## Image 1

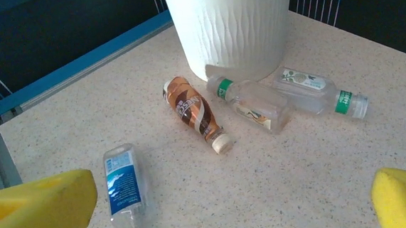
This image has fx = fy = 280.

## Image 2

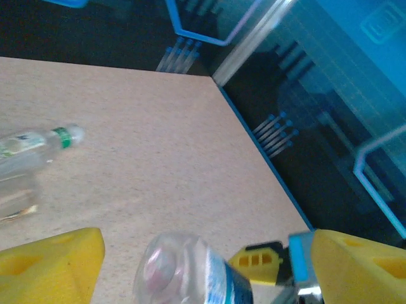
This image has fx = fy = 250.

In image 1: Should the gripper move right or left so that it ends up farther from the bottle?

Right.

